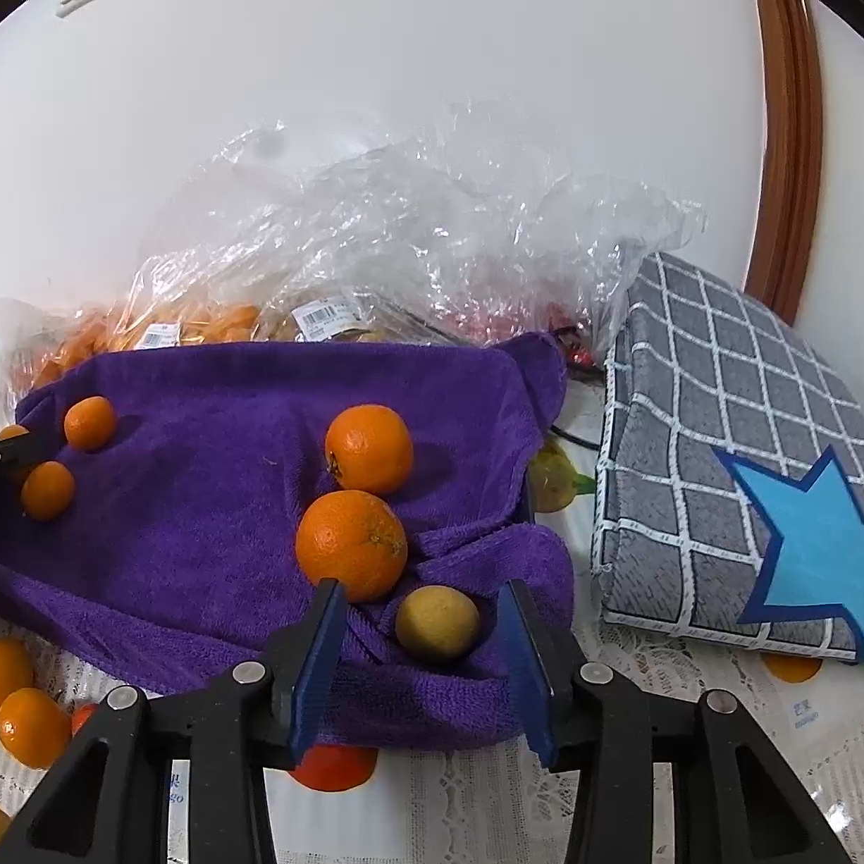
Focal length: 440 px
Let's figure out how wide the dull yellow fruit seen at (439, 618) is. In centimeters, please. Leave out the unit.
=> 2.7
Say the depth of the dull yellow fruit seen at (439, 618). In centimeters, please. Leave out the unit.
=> 13.2
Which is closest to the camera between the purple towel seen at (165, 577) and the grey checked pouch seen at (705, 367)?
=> purple towel
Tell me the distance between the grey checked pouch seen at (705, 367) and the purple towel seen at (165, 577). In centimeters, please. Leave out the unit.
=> 32.7
